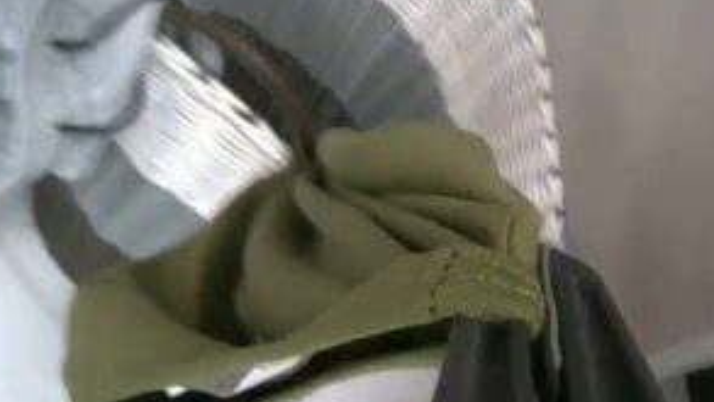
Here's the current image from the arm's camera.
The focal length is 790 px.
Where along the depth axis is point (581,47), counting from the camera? 50.5 in.
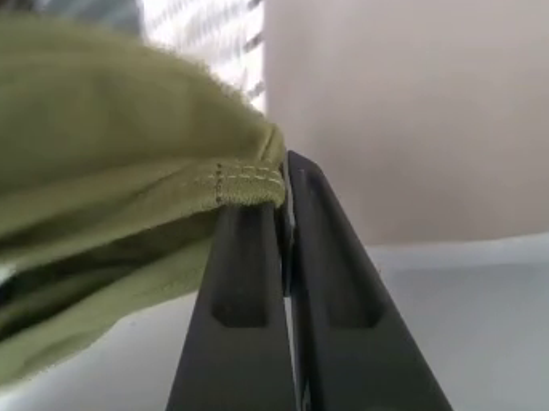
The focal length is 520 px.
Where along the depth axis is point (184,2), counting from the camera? 16.0 in.
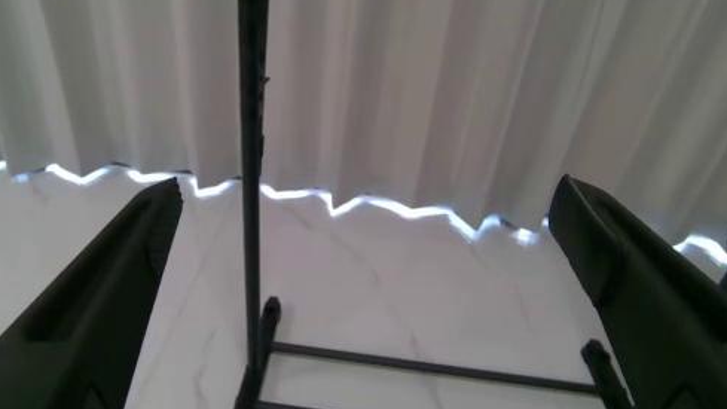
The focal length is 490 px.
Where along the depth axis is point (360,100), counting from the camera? 53.1 in.
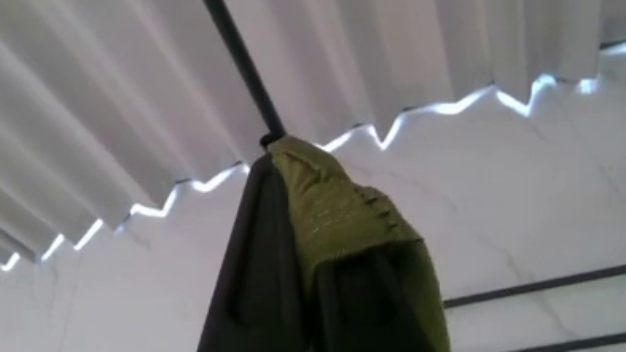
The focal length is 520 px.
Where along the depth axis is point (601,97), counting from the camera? 59.7 in.
